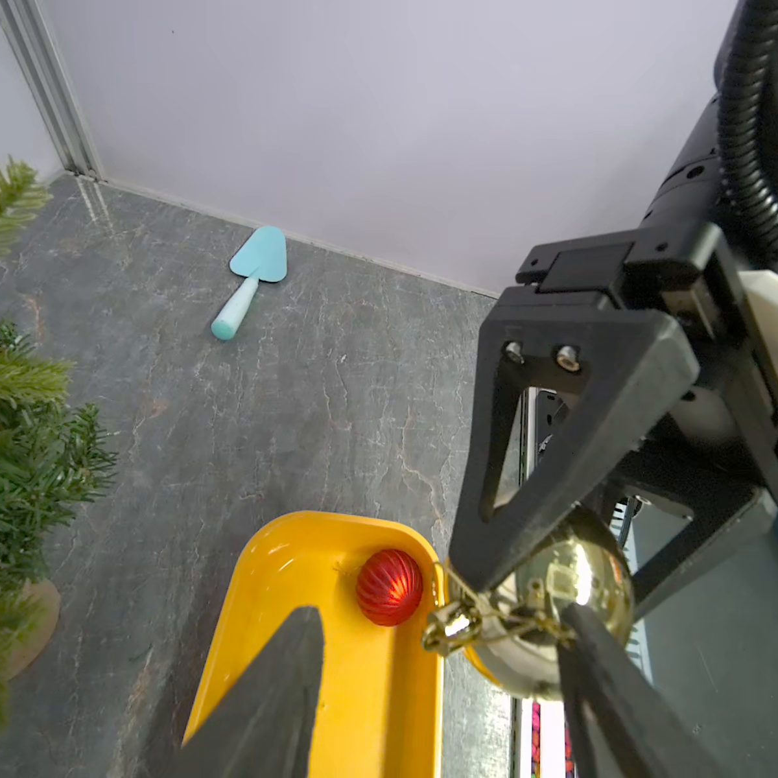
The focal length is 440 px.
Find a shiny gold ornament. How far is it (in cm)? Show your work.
Pixel: (502, 625)
Endpoints: (467, 656), (627, 570)
Size in pixels = sqrt((627 - 467)**2 + (656 - 570)**2) = 182 px
True size ~ 5.0 cm
Distance = focal length * true size / size in pixels = 440 * 5.0 / 182 = 12.1 cm
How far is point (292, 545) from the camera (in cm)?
39.3
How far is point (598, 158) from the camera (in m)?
0.57
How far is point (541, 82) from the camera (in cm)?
52.0
